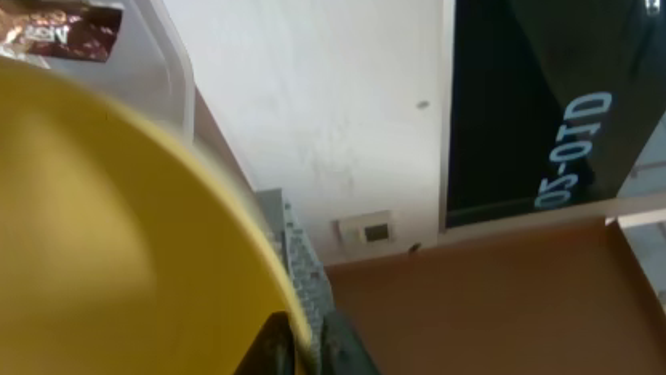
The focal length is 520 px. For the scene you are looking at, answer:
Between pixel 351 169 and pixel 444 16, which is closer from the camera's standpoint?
pixel 444 16

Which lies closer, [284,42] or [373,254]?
[284,42]

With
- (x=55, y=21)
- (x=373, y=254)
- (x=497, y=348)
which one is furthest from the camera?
(x=373, y=254)

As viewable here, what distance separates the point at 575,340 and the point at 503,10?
790mm

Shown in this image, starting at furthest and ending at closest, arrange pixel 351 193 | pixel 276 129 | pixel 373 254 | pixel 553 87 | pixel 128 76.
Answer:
pixel 373 254, pixel 351 193, pixel 553 87, pixel 276 129, pixel 128 76

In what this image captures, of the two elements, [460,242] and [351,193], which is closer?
[351,193]

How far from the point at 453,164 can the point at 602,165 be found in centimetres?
38.4

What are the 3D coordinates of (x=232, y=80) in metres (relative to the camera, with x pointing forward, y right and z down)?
(0.753, -0.148, -0.157)

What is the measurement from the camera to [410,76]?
2.649ft

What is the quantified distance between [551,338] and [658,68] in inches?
24.20

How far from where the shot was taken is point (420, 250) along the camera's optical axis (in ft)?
4.389

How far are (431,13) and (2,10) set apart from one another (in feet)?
1.915

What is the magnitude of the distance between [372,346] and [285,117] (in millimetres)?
627

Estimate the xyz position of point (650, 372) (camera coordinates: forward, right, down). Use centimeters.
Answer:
(113.5, 66.5, 38.6)

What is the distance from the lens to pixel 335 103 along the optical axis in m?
0.834

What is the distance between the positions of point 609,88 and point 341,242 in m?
0.648

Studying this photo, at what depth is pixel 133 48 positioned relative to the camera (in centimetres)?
34.8

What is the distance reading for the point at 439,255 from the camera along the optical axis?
4.365 ft

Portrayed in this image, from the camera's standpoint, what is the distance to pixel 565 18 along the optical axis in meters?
0.794

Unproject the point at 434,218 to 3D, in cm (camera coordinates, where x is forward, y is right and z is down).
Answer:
(123.9, 23.7, 7.2)

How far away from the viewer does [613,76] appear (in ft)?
3.065

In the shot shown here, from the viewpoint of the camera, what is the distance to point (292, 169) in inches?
38.13

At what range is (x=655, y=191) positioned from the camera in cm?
136.2
